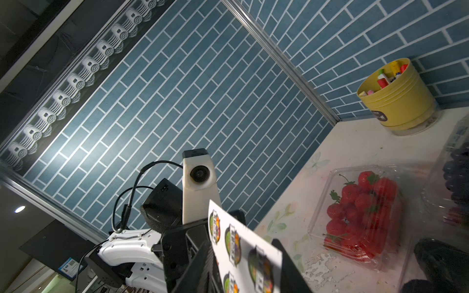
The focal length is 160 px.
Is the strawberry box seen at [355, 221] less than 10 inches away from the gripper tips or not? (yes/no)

no

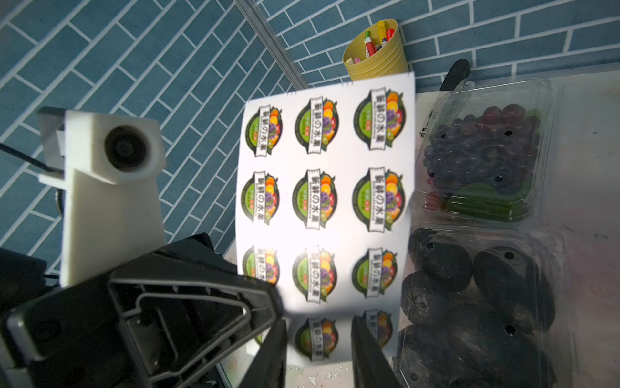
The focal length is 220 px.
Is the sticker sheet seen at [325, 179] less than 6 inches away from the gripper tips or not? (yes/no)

yes

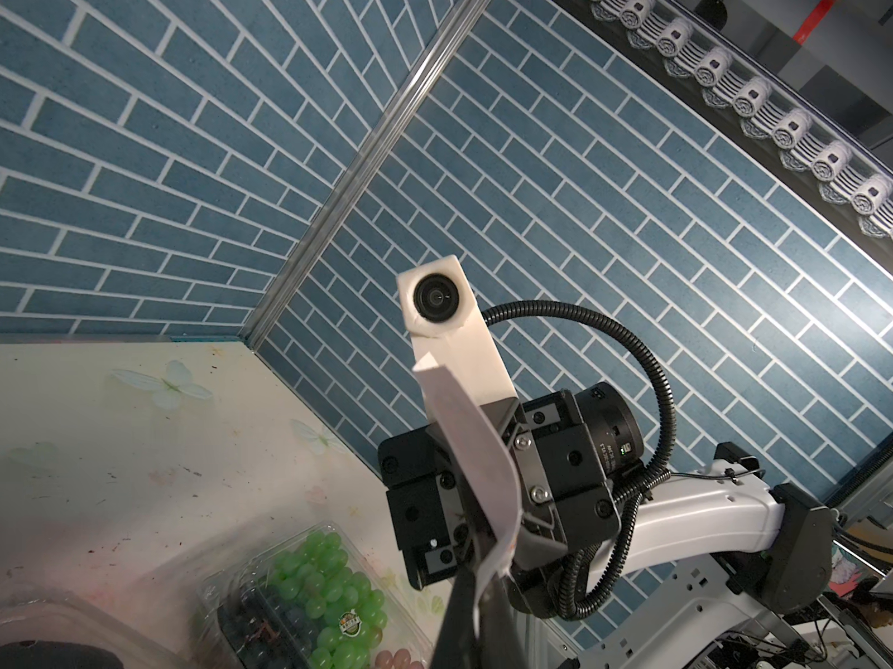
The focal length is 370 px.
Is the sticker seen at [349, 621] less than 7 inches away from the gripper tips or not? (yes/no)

no

